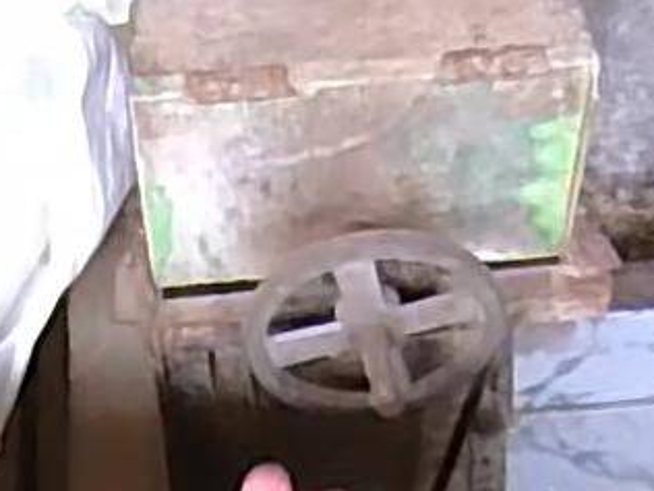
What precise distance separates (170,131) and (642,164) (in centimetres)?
133.7

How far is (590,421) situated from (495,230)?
2.593 feet

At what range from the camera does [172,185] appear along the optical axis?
43.07 inches

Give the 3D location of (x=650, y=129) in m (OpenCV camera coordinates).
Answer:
(0.499, -0.183, 2.196)

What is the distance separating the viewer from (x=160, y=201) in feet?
3.632

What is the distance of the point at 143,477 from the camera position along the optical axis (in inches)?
47.52

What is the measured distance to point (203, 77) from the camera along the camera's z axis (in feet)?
3.371

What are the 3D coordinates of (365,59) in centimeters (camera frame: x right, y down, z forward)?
(2.8, -13.9, 102.8)

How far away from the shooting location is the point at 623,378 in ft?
6.129

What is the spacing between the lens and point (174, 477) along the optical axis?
1.219 metres

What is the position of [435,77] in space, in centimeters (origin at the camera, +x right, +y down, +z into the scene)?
(8.1, -12.7, 104.4)

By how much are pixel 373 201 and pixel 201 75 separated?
20.1 cm

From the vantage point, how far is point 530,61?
1.046 m

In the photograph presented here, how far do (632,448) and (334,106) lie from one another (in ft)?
3.223

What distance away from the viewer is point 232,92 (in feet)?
3.386

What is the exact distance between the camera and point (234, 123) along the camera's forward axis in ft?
3.488

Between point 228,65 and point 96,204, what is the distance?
22.7 centimetres
